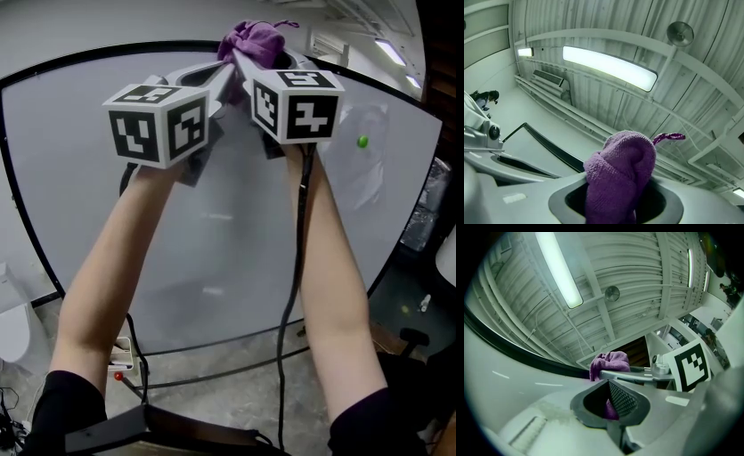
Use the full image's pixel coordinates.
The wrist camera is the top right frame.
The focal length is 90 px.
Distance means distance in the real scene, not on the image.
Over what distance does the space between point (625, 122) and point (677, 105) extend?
2.755 ft

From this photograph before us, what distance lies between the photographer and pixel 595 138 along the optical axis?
1611 millimetres

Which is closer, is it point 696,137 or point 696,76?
point 696,76

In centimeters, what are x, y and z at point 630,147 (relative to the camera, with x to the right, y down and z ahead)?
(1.9, 2.6, 6.1)

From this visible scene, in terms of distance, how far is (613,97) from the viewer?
1467 millimetres

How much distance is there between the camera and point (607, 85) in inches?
55.24

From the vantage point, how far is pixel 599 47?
1.176 meters

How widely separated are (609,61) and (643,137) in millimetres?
922

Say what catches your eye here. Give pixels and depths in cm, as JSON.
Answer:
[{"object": "cloth", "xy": [619, 191], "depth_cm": 4.6}]

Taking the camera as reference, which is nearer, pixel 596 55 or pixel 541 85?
pixel 596 55

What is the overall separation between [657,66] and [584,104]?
59.18 inches

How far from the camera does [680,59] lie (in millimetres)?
594

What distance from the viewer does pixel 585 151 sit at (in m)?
1.535

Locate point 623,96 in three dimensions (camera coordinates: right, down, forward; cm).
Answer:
(29.4, -23.1, 134.9)

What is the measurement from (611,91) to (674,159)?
1728 mm

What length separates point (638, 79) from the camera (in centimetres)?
77.1

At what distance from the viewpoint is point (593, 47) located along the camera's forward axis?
1223 mm
